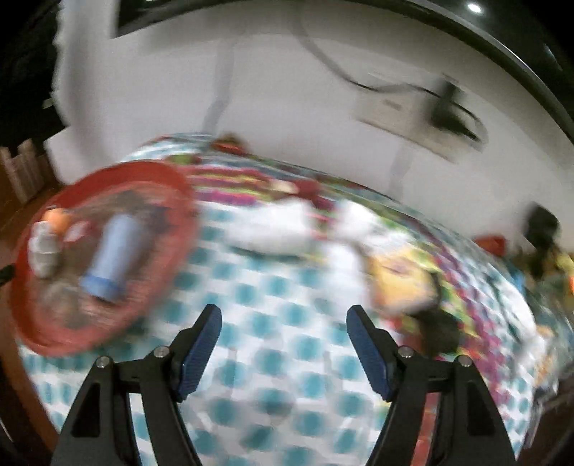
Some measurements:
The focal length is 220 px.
[request] Which is nearer in depth, the point at [177, 163] or the point at [366, 78]?
(A) the point at [177, 163]
(B) the point at [366, 78]
[reply] (B)
[request] How far is the point at [231, 277] beyond the point at [362, 337] as seen from the camera?
(A) 13.1 cm
(B) 25.8 cm
(C) 50.9 cm
(D) 6.6 cm
[reply] (A)
[request] Which one's nearer, the point at [250, 267] or the point at [286, 394]?
(A) the point at [250, 267]
(B) the point at [286, 394]
[reply] (B)
[request] How far back from the lens is the point at [450, 342]?
(A) 21.7 cm
(B) 31.0 cm
(C) 15.2 cm
[reply] (C)
[request] What is the direct line distance between the point at [366, 78] and the point at [250, 267]?
(A) 59.4 cm
(B) 31.6 cm
[reply] (B)
[request] Give the 3D distance separating the point at [286, 394] and the point at [177, 163].
(A) 58.8 cm
(B) 139.3 cm
(C) 38.2 cm
(D) 90.5 cm
[reply] (C)
